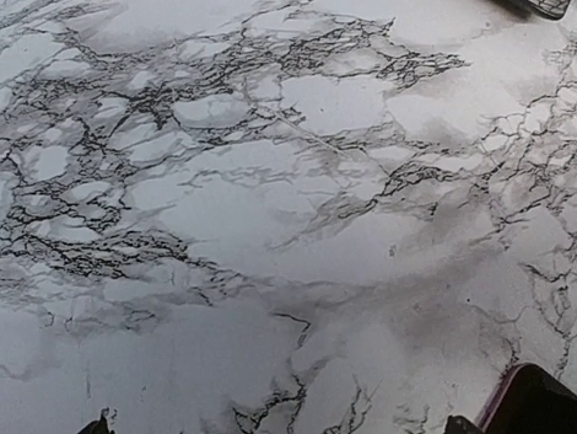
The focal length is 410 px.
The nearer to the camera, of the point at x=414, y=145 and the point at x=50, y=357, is the point at x=50, y=357.
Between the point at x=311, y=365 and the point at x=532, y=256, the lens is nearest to the point at x=311, y=365.
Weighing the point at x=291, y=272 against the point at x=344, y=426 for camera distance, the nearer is the point at x=344, y=426.
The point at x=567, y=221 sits twenty centimetres from the camera.
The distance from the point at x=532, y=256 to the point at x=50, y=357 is twenty-four centimetres.
